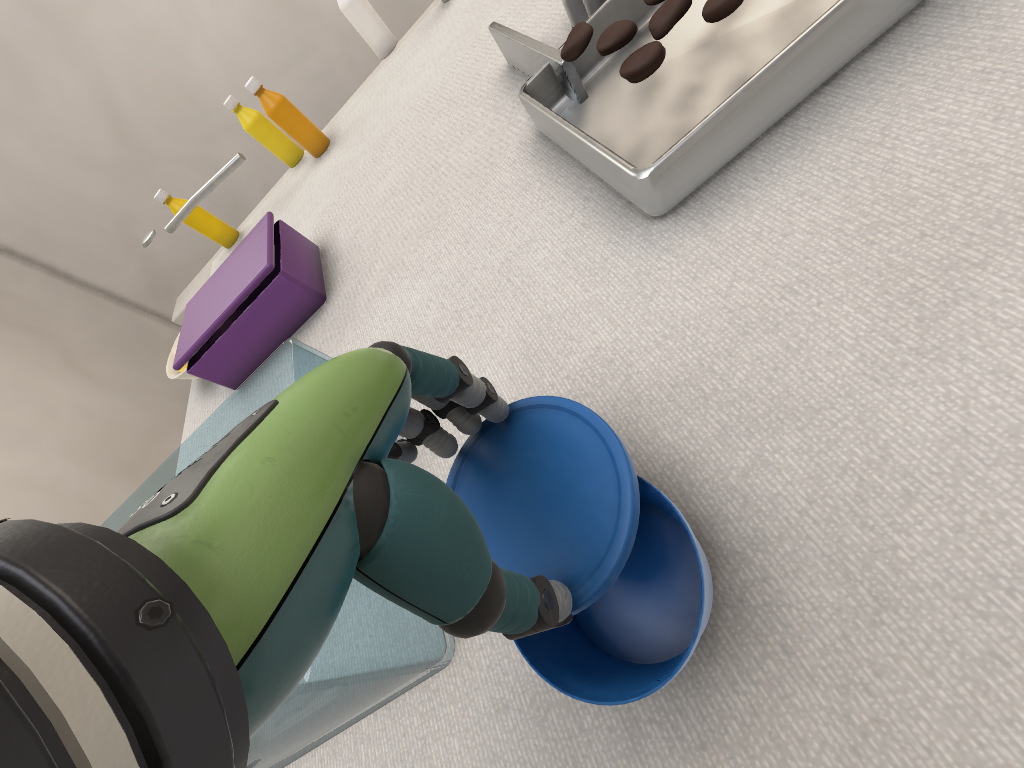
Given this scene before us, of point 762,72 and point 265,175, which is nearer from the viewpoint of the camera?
point 762,72

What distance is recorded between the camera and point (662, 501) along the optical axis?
20.6 cm

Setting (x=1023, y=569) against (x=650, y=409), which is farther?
(x=650, y=409)

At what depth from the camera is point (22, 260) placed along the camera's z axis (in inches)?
65.69

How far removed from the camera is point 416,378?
0.148 metres

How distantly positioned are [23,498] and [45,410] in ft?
1.111

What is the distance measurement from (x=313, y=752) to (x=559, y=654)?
24.2cm

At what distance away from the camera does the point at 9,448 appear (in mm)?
1270

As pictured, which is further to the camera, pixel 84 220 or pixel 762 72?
pixel 84 220

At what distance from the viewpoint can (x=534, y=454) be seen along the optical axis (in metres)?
0.205

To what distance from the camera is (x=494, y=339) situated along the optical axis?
372 mm

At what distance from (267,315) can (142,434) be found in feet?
5.031

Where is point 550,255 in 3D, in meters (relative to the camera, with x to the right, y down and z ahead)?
(0.035, -0.116, 0.375)

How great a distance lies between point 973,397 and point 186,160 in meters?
2.273

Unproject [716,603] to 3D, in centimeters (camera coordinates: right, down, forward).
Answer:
(10.3, 11.0, 20.8)

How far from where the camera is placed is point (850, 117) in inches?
10.63

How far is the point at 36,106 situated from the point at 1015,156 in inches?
92.94

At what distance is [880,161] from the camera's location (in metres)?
0.249

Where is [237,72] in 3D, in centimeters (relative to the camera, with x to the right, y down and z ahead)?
(-100.7, -114.3, 152.3)

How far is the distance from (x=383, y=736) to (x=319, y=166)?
96.5 centimetres

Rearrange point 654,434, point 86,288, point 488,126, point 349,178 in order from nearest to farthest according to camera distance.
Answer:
1. point 654,434
2. point 488,126
3. point 349,178
4. point 86,288

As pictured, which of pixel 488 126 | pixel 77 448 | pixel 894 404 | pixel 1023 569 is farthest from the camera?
pixel 77 448

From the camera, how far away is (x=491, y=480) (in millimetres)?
213
